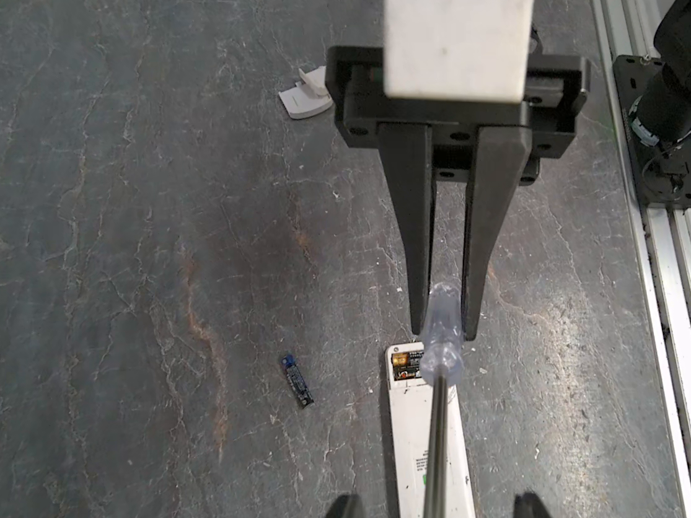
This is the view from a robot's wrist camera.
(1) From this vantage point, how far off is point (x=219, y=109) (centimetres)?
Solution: 48.5 centimetres.
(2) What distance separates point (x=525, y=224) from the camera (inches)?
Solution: 15.4 inches.
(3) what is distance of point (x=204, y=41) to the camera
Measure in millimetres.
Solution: 529 millimetres.
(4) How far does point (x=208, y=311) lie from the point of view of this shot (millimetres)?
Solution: 391 millimetres.
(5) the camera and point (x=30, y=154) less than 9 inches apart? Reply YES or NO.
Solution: NO.
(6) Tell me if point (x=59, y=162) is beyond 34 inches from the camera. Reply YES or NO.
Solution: NO.
